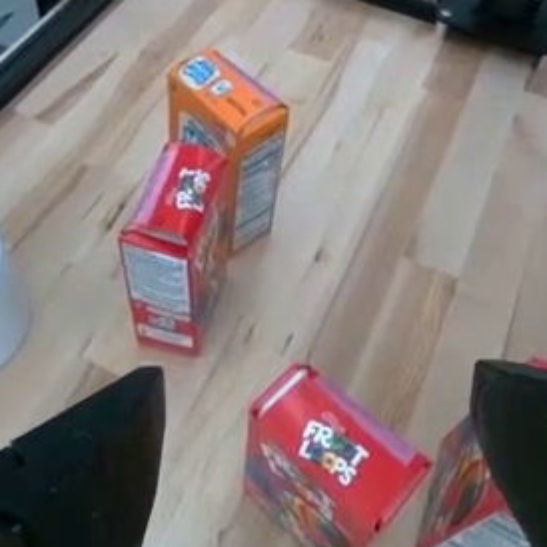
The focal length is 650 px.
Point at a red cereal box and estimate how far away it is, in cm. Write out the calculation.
Pixel: (334, 474)
Edges: (250, 414), (388, 522)
Apparent size = √((388 − 250)² + (522 − 414)²) = 175 px
Actual size ≈ 7.5 cm
Depth = focal length × actual size ÷ apparent size = 650 × 7.5 ÷ 175 = 27.9 cm
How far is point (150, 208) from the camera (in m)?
0.346
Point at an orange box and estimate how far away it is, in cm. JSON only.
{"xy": [226, 116], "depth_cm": 39.0}
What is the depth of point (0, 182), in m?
0.506
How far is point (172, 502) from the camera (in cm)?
38.3
